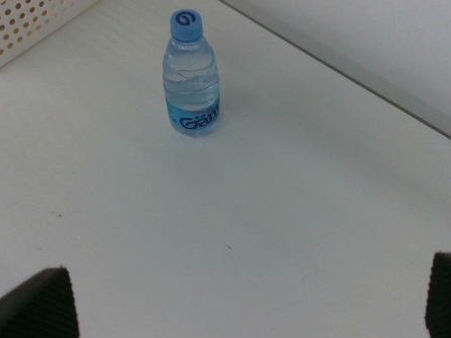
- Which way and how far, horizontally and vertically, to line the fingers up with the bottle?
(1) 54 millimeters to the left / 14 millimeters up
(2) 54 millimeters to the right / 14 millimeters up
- 1
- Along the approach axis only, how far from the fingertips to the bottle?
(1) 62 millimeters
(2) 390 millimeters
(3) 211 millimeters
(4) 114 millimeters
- 2
